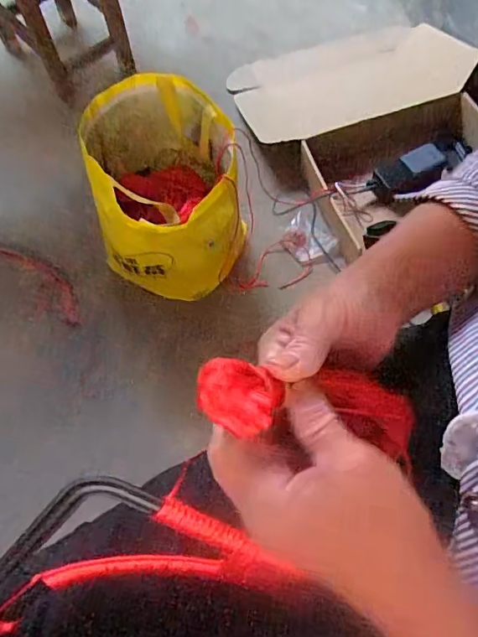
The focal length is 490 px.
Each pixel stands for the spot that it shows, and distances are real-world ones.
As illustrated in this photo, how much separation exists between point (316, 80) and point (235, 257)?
46.2 centimetres

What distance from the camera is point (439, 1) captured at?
38.34 inches

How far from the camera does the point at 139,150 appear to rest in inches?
30.61

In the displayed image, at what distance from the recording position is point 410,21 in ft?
3.378

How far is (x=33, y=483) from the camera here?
2.309 ft

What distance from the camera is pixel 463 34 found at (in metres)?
0.864

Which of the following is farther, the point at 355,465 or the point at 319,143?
the point at 319,143

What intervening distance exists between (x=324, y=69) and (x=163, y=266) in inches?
22.99

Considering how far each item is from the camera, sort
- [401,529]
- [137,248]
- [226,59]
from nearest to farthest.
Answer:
[401,529]
[137,248]
[226,59]

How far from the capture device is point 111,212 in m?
0.640

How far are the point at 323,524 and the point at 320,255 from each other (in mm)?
655

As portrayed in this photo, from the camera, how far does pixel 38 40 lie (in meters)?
0.943

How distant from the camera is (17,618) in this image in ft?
1.269

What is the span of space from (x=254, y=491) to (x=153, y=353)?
1.866ft

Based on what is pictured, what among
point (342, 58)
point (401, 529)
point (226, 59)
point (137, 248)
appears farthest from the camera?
point (226, 59)

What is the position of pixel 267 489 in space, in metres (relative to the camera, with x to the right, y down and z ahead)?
(0.014, 0.083, 0.237)

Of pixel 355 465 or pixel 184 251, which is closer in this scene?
pixel 355 465

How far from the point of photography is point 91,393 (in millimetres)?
756

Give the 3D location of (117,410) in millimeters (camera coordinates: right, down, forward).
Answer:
(-183, 139, 740)

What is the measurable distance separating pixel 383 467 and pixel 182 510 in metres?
0.142

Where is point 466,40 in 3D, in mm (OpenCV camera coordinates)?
(399, -488, 857)

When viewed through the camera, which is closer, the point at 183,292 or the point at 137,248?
the point at 137,248

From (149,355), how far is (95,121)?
0.364 m
